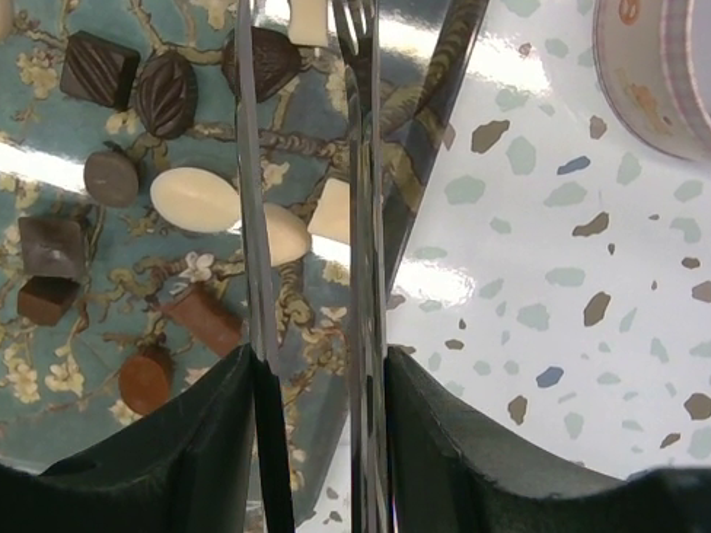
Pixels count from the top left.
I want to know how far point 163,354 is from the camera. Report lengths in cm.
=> 28.7 centimetres
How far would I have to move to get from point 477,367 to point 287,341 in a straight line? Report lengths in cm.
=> 10.6 centimetres
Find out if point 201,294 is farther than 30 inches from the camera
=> no
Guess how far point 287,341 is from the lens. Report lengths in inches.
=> 11.7 inches
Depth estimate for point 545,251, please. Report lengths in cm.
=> 29.9 centimetres
